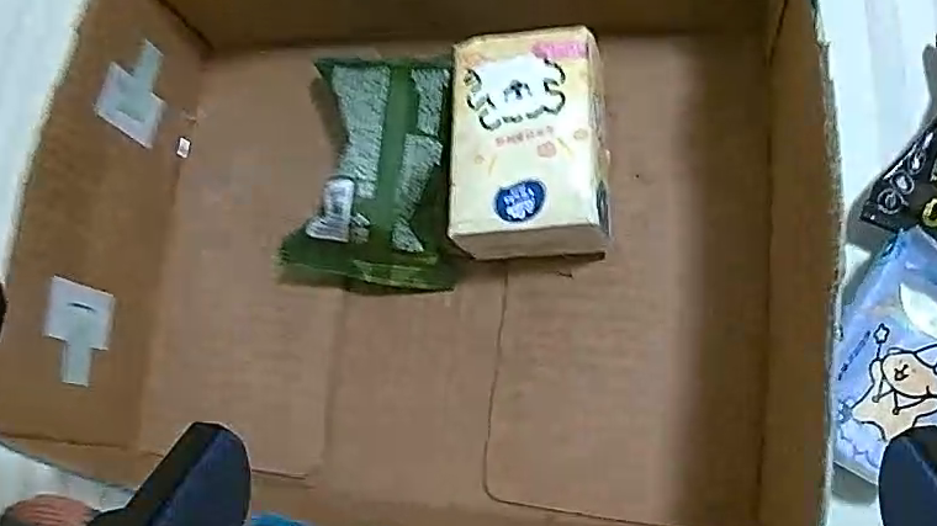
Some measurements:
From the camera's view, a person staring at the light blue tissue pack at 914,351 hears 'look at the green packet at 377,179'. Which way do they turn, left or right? left
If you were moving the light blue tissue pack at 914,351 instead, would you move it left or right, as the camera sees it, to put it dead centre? left
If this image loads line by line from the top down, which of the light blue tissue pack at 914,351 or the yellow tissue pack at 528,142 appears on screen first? the yellow tissue pack
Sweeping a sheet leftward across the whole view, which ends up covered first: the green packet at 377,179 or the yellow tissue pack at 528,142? the yellow tissue pack
